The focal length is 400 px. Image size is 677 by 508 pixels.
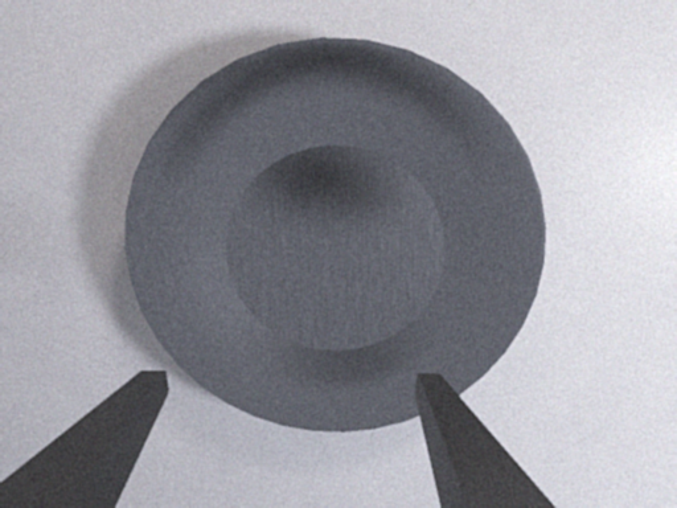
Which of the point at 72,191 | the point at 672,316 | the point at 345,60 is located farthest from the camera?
the point at 672,316

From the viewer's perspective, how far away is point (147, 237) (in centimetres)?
19.6

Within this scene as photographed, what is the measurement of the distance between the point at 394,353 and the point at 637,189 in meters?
0.155

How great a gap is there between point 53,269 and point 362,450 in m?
0.221

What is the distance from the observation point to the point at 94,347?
24.2 centimetres

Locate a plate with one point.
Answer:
(333,233)

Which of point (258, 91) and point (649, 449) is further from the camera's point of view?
point (649, 449)

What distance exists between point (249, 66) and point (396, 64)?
0.062 meters

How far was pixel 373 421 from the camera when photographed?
23.3 cm

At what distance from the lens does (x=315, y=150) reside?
196 millimetres

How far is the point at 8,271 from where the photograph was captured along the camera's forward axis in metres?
0.225

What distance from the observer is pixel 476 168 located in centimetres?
18.8

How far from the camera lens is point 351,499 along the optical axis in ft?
0.938

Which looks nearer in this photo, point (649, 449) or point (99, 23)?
point (99, 23)

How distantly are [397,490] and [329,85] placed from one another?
10.58 inches

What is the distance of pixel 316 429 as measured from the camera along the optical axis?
23.4 cm

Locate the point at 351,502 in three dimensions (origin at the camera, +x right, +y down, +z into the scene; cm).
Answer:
(0.9, 17.9, 28.7)

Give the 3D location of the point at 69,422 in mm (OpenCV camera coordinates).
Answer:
(-178, 112, 263)
